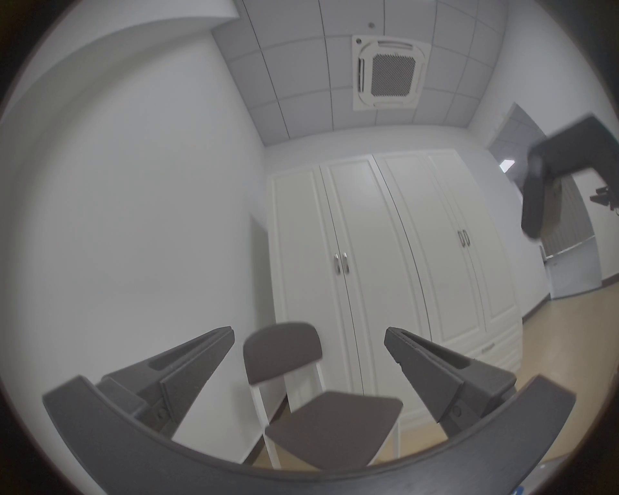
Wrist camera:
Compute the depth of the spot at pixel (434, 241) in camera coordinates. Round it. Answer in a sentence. The spot at pixel (434, 241) sits about 0.83 meters away.
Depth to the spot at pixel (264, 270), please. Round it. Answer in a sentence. The spot at pixel (264, 270) sits about 1.37 meters away.
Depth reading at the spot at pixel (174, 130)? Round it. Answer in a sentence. That's 0.54 meters.
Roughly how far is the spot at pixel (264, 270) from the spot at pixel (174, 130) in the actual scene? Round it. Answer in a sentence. I get 1.14 meters.
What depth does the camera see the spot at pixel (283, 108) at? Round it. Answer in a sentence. The depth is 1.60 meters.
